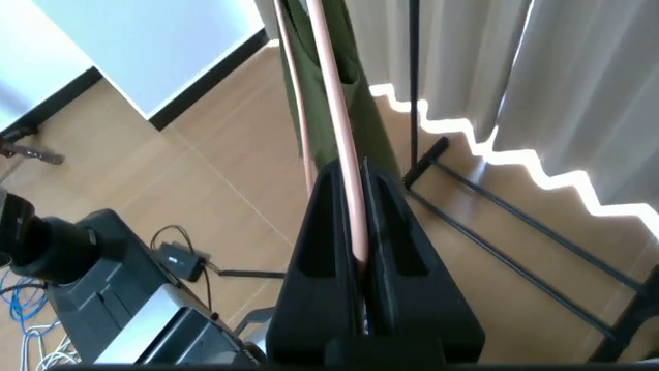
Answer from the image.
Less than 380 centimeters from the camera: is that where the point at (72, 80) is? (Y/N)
Y
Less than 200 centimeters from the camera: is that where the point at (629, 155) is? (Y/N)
Y
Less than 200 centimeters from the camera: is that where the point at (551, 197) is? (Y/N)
Y
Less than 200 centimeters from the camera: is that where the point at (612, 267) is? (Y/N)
Y
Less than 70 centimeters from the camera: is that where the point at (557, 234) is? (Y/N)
N
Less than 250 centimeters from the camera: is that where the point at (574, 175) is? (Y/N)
Y
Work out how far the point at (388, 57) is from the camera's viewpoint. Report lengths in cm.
118.4 centimeters
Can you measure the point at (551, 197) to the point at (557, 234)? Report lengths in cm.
12.3 centimeters
